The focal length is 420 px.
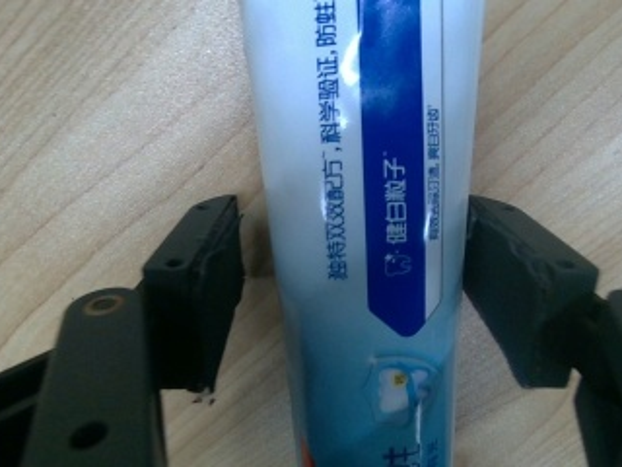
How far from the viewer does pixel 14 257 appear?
4.33 inches

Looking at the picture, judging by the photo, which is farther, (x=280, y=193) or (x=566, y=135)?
(x=566, y=135)

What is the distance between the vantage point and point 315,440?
0.278 ft

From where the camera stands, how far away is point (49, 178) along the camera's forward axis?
104 mm

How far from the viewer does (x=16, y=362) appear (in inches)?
4.69

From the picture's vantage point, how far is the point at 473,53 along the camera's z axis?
6.8 cm

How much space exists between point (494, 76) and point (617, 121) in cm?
3.3

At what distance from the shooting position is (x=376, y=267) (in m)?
0.077

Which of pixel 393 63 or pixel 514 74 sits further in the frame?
pixel 514 74

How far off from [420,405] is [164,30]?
96 mm

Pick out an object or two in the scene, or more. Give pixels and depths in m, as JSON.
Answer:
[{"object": "tube", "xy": [360, 176], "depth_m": 0.074}]

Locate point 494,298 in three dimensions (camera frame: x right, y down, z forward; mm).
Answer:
(36, 13, 80)

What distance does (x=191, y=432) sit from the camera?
0.126 meters

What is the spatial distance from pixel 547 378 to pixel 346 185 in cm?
4.8

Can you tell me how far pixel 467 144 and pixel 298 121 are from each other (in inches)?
1.16

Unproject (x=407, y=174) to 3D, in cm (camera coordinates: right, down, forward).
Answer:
(1.7, -1.0, 7.4)

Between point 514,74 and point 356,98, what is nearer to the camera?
point 356,98

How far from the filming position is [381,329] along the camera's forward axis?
0.261 feet
